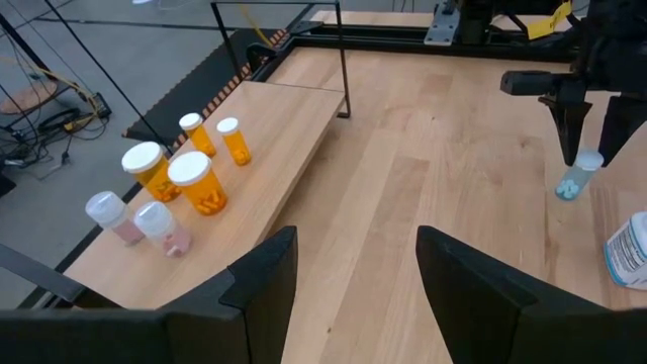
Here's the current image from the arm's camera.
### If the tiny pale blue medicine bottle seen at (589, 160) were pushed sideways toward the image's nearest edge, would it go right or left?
right

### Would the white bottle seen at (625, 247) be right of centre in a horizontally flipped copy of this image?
no

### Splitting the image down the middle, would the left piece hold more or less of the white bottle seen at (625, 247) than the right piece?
less

